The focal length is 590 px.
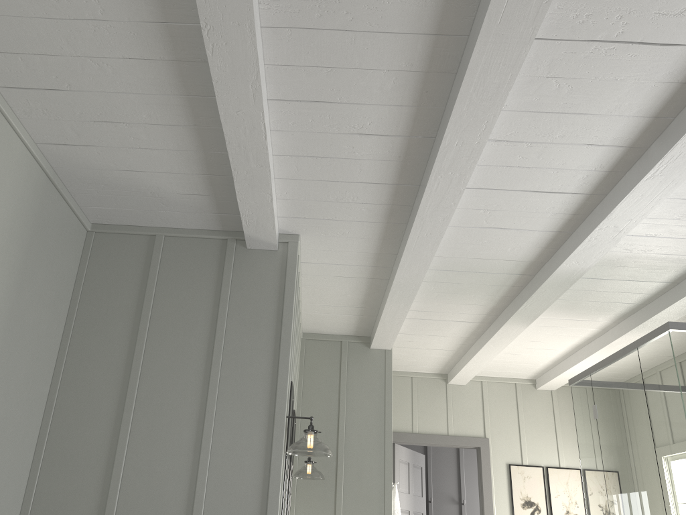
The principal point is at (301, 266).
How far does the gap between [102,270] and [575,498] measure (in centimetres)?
459

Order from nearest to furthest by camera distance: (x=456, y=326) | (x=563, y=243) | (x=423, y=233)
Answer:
(x=423, y=233)
(x=563, y=243)
(x=456, y=326)

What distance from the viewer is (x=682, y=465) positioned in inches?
110

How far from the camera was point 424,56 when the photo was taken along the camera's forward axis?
2.01 m

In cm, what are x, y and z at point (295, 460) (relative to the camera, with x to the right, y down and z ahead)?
(-5, 146, 447)

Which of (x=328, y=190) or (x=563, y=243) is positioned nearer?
(x=328, y=190)

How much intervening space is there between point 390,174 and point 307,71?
73cm

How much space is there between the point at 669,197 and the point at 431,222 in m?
1.07

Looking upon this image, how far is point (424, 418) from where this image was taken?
221 inches

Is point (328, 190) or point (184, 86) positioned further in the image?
point (328, 190)

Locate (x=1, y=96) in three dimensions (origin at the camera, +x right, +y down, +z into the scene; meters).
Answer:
(-1.19, -0.67, 2.34)

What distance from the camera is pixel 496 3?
168 centimetres

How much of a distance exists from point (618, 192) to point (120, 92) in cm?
215

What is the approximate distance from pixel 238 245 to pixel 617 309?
2.60 metres

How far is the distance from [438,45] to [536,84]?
0.41 meters

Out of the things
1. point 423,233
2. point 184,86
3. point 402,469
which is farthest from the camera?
point 402,469

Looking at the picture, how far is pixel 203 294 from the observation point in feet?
10.3

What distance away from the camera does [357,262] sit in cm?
356

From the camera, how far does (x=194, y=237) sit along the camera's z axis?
10.8 ft

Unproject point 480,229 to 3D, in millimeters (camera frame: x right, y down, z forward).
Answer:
(933, -197, 3083)

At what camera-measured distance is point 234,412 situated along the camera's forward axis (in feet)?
9.49

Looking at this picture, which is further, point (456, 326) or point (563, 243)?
point (456, 326)

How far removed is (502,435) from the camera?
5.55m
